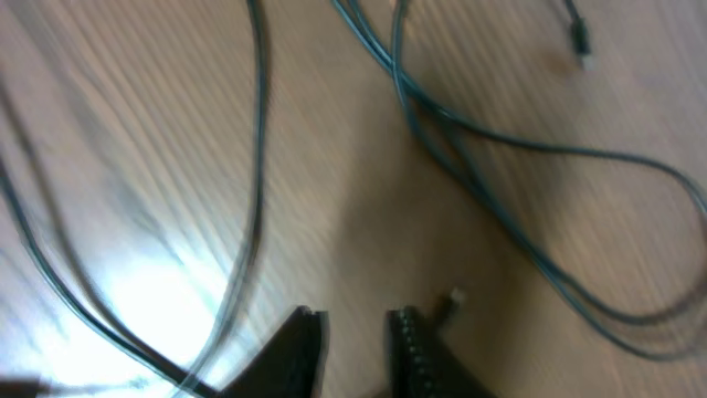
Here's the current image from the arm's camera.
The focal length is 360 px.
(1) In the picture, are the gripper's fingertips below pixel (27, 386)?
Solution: No.
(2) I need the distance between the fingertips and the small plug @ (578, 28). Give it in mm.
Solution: 277 mm.
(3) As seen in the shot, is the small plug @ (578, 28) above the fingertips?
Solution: Yes.
